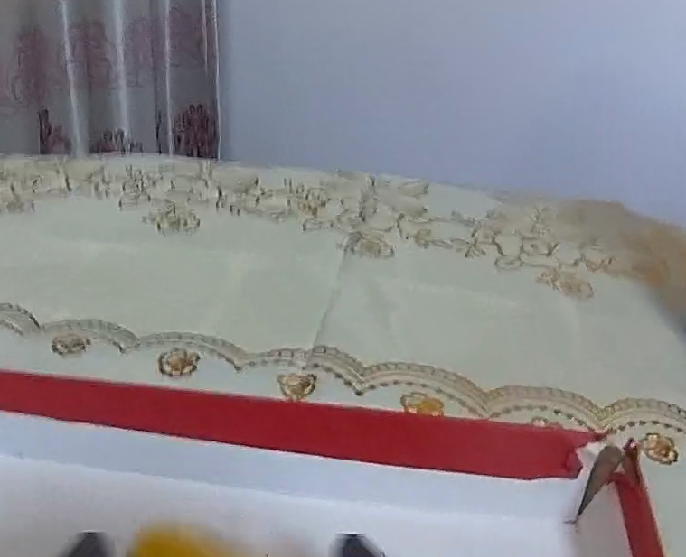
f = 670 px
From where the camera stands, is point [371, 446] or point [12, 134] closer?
Point [371, 446]
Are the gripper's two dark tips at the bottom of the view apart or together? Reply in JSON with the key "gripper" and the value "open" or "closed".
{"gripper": "open"}
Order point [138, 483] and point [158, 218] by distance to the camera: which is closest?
Point [138, 483]
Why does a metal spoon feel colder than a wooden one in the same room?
Metal conducts heat away from your hand faster than wood does.
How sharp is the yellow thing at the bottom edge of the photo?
It is badly blurred, with no clear edges or detail.
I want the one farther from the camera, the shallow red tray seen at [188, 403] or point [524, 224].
Point [524, 224]
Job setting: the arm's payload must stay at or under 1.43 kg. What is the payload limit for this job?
The payload limit is 1.43 kg.
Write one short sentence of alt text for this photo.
A red-rimmed box with a white inside and a torn corner sits by a cream embroidered cloth, with a curtain and pale wall behind.
